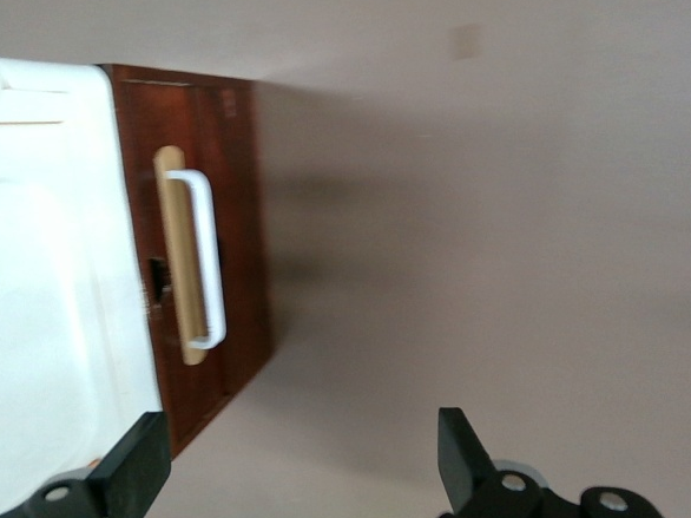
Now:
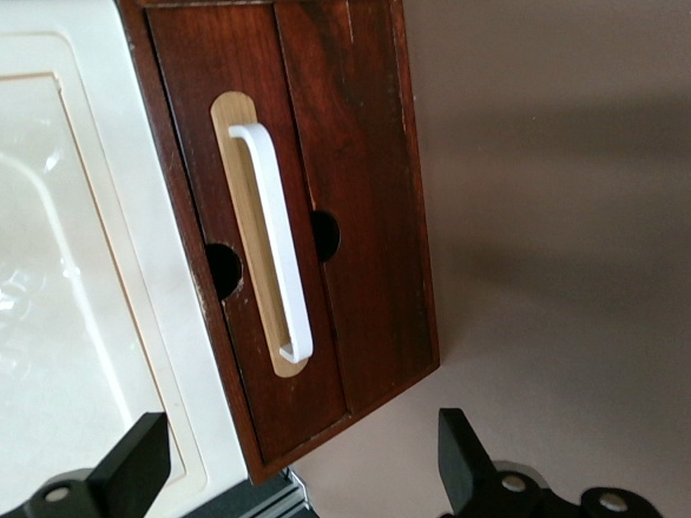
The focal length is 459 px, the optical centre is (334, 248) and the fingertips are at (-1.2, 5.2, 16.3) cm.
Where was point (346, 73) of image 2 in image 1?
[228, 138]
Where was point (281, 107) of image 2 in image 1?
[192, 159]
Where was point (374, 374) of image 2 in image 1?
[241, 361]
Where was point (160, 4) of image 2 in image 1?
[131, 79]
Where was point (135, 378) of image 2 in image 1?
[101, 371]
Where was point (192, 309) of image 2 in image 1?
[138, 311]
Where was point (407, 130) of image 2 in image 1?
[255, 180]
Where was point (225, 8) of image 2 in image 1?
[166, 87]
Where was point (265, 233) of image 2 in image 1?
[194, 249]
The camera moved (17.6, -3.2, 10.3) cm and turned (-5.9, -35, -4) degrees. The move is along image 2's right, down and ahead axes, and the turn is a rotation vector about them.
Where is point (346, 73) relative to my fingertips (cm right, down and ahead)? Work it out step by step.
In image 1: (228, 138)
Lens distortion: small
With the camera's turn undone = (228, 138) rotated by (5.9, 35, 4) degrees = (532, 80)
Shift in x = 532 − 346 = 186 px
Pixels from centre = 532 − 334 = 198 px
Depth = (focal length × move right − pixels from centre × move ahead) ÷ shift = (459 × 17.6 − 198 × 10.3) ÷ 186 = (8078.4 − 2039.4) ÷ 186 = 6039 ÷ 186 = 32.5 cm
Right of the camera = (x − centre x) × depth ÷ focal length = (346 − 334) × 32.5 ÷ 459 = 0.8 cm
Down from the camera = (y − centre y) × depth ÷ focal length = (73 − 248) × 32.5 ÷ 459 = -12.4 cm
From the fingertips = (right, down, depth) − fingertips = (0.8, -12.4, 32.5) − (-1.2, 5.2, 16.3) = (2.0, -17.6, 16.2) cm
Between the fingers? no
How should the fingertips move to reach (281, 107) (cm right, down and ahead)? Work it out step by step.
In image 1: (192, 159)
Lens distortion: small
With the camera's turn undone = (192, 159) rotated by (5.9, 35, 4) degrees = (490, 107)
Shift in x = 490 − 281 = 209 px
Pixels from centre = 490 − 334 = 156 px
Depth = (focal length × move right − pixels from centre × move ahead) ÷ shift = (459 × 17.6 − 156 × 10.3) ÷ 209 = (8078.4 − 1606.8) ÷ 209 = 6471.6 ÷ 209 = 31.0 cm
Right of the camera = (x − centre x) × depth ÷ focal length = (281 − 334) × 31.0 ÷ 459 = -3.6 cm
Down from the camera = (y − centre y) × depth ÷ focal length = (107 − 248) × 31.0 ÷ 459 = -9.5 cm
From the fingertips = (right, down, depth) − fingertips = (-3.6, -9.5, 31.0) − (-1.2, 5.2, 16.3) = (-2.4, -14.7, 14.7) cm
Between the fingers? no
